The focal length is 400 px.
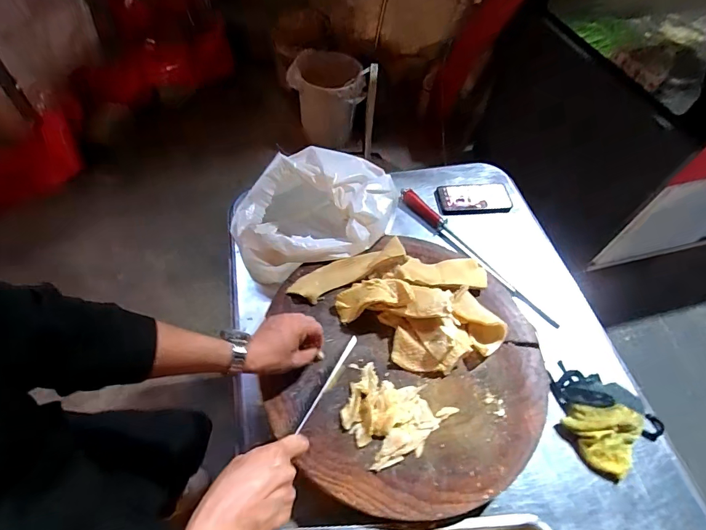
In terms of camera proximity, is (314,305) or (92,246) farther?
(92,246)

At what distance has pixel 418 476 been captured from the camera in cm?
55.8

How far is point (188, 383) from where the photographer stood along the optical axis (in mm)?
1060

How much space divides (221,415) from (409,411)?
66.6 centimetres

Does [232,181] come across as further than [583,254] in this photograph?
Yes

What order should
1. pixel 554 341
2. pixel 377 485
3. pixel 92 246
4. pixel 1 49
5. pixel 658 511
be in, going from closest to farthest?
pixel 377 485, pixel 658 511, pixel 554 341, pixel 1 49, pixel 92 246

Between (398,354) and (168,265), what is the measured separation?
5.563ft

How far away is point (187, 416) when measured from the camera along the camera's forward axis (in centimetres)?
78.5

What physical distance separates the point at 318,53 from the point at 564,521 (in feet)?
6.29

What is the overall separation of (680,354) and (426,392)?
173.0cm

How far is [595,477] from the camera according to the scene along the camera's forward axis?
652 mm

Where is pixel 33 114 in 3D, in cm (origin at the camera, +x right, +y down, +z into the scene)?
(-146.3, -68.5, 172.6)

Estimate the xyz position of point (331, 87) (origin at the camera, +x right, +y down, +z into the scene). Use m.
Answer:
(-0.108, -0.838, 1.875)

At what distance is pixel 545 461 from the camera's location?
2.161ft

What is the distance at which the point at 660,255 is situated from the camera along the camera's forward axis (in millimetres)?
1922

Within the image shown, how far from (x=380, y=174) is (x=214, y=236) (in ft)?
4.76

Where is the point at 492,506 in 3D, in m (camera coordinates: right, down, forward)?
(0.207, 0.363, 0.610)

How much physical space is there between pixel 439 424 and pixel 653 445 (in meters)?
0.37

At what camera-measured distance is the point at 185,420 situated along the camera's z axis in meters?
0.77

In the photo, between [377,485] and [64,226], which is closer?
[377,485]

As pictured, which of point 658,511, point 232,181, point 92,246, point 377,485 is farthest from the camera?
point 232,181

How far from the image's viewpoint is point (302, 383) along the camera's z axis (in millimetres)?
607

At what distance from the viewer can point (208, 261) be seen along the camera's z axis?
6.633 feet
